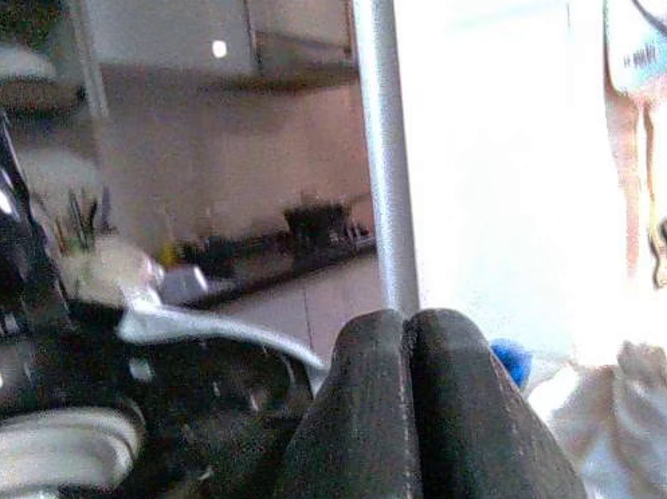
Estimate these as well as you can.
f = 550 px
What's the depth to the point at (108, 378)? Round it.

Around 22 in.

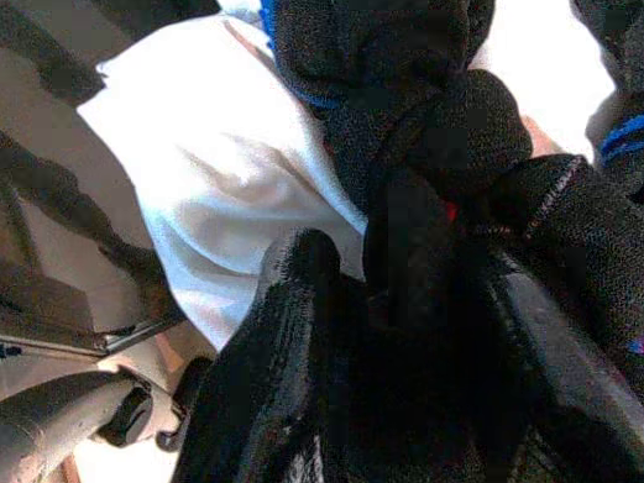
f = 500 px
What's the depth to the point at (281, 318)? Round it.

Around 3 in.

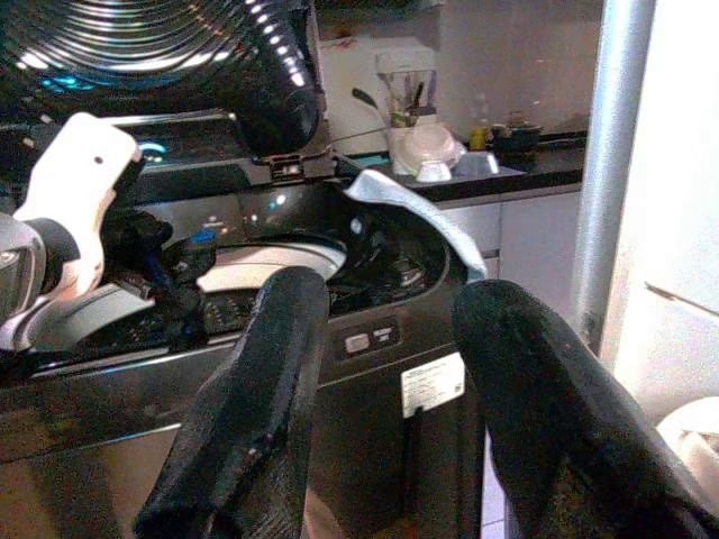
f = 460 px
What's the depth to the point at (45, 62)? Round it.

Around 20 in.

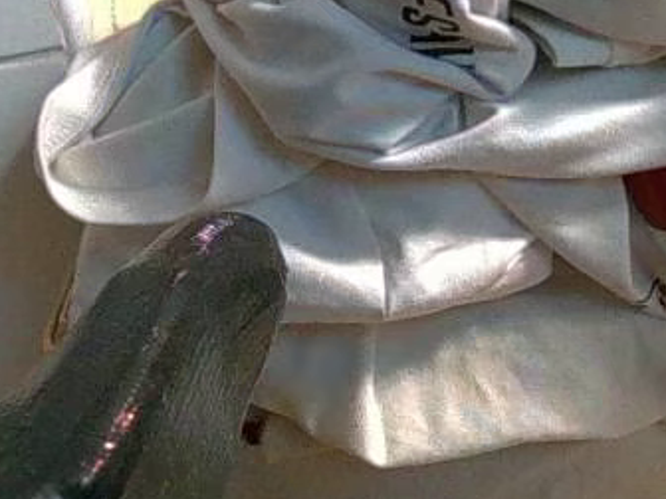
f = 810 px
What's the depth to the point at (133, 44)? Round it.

Around 10 in.

